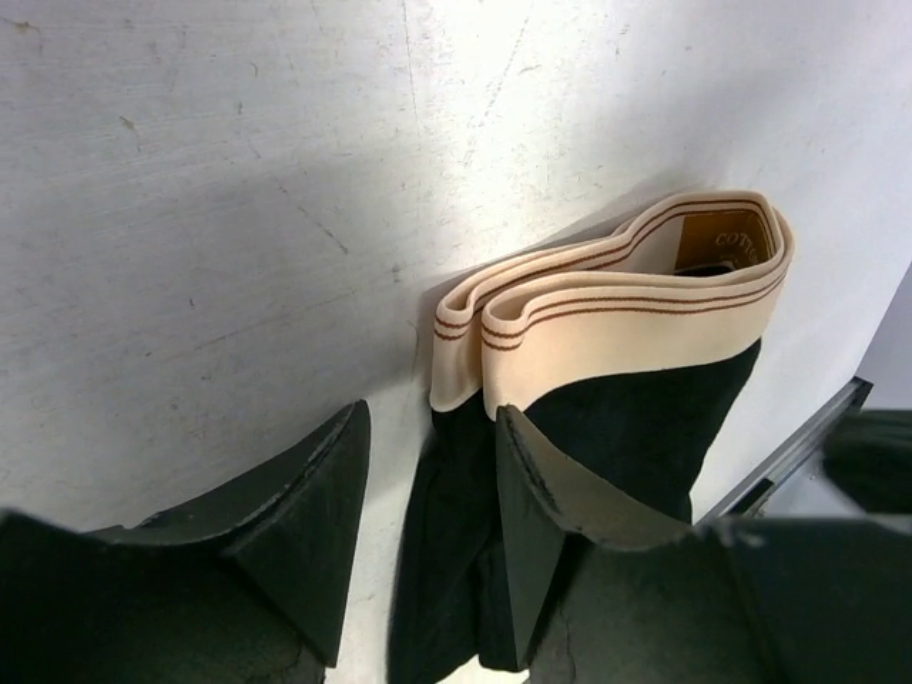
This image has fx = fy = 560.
Query: Would the tan waistband at <546, 319> be described as being to the right of the gripper? True or false?
Result: true
Query: If the goal is alignment with the black fabric at <641, 428>, is the correct sideways move for the gripper right or left?
Result: right
Query: versus the tan waistband at <546, 319>, is the black fabric at <641, 428> farther or closer in camera depth?
Result: farther
Query: To get to the tan waistband at <546, 319>, does the black fabric at <641, 428> need to travel up or down in the frame?
Result: up
